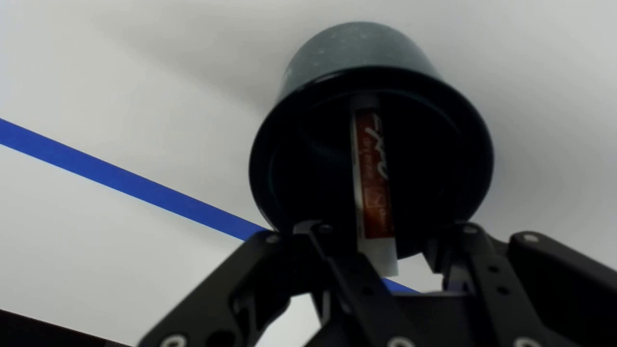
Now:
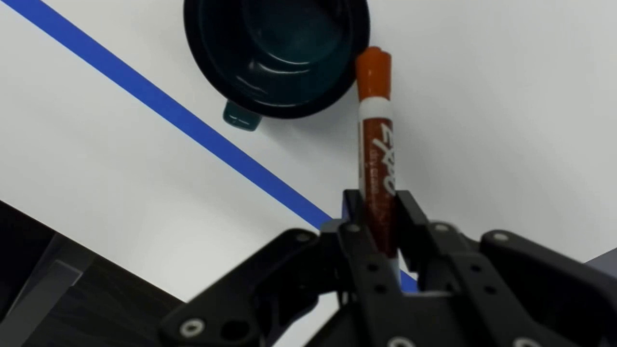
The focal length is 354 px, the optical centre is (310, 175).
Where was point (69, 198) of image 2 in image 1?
[130, 314]
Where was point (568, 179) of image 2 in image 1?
out of view
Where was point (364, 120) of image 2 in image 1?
moved
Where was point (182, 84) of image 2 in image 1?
[232, 194]
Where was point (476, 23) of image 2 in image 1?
[580, 73]
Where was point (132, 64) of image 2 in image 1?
[174, 186]
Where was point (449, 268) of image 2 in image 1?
on the gripper
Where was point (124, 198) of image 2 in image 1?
hidden
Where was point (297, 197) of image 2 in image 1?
hidden
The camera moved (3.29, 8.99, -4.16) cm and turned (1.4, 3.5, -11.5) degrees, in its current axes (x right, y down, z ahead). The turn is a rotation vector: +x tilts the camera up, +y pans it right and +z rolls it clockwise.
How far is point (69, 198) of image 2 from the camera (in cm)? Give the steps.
In image 1: (130, 314)
Lens distortion: small
With the camera's turn undone = (130, 314) rotated by (-1.4, -3.5, 11.5) degrees = (74, 286)
Parallax in y = 286 - 198 = 88 px
Pixels from centre = 286 - 175 = 111 px
Depth = (focal length * move down - pixels from centre * move ahead) / parallax = (354 * 8.99 - 111 * (-4.16)) / 88 = (3182.46 - (-461.76)) / 88 = 3644.22 / 88 = 41.4 cm
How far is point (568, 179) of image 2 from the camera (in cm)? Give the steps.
In image 1: out of view, so can't triangulate
Depth: about 32.9 cm
